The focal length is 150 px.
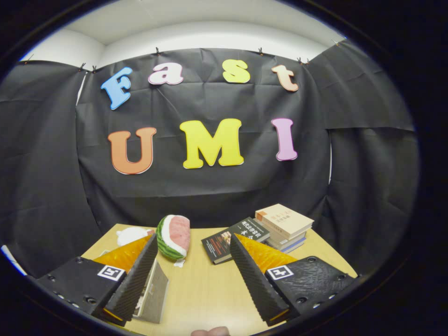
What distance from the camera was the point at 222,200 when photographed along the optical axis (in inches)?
33.49

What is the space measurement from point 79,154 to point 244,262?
116.9 centimetres

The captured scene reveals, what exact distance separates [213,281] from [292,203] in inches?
30.45

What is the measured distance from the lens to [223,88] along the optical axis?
0.81 meters

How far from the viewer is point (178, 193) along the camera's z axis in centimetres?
81.4

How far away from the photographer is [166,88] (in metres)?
0.76

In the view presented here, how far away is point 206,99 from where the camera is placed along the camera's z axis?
31.61 inches

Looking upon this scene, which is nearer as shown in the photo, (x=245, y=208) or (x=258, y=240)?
(x=258, y=240)

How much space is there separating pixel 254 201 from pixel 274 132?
496mm

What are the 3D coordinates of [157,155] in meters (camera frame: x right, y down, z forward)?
(-0.378, -0.086, 0.794)

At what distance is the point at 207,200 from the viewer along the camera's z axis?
83.7cm

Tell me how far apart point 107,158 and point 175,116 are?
54.2 cm

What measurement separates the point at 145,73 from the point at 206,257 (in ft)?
4.27

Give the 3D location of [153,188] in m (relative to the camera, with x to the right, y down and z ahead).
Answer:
(-0.404, 0.138, 0.792)

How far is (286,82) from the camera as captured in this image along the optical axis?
84.3cm

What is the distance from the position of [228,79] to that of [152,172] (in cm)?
81.6

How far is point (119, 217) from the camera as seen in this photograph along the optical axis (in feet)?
2.58

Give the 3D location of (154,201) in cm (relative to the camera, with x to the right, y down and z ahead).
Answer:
(-40.2, 22.9, 79.2)

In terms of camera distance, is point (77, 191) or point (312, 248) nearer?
point (312, 248)

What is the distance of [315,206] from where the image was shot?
97.8 centimetres
